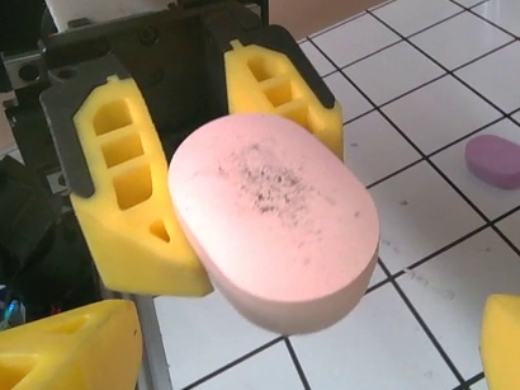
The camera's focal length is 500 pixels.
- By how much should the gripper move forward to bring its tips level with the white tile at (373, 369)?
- 188 millimeters.
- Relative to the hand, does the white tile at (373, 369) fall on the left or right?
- Right.
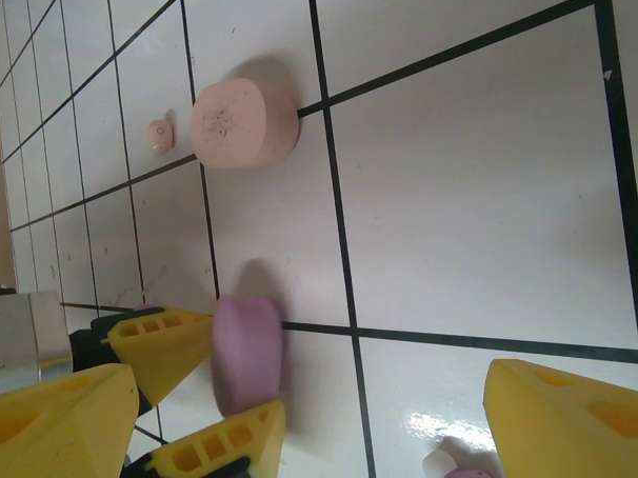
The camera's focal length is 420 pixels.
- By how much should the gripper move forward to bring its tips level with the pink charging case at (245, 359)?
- 79 millimeters.
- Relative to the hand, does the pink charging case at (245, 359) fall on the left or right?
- Left.
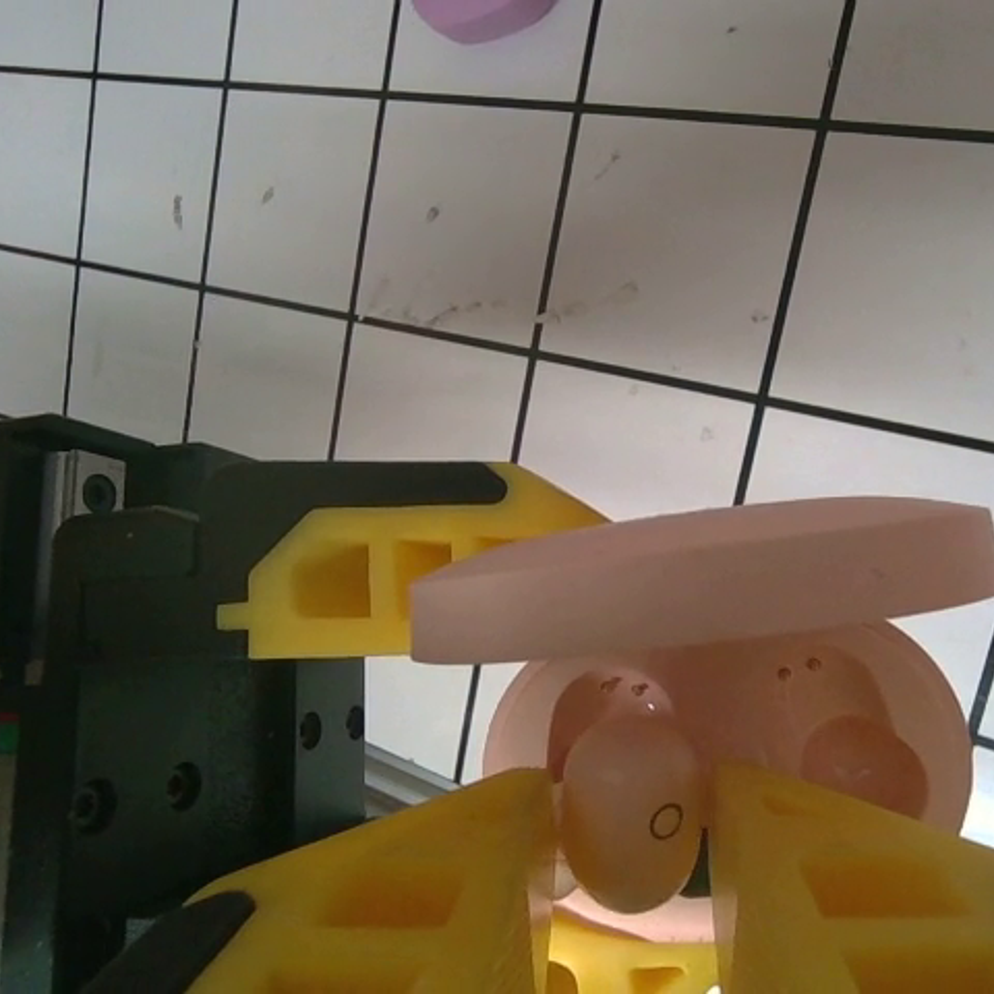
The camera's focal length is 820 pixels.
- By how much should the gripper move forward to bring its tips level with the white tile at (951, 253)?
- 219 millimeters.
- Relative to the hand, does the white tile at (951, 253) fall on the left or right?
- Right.
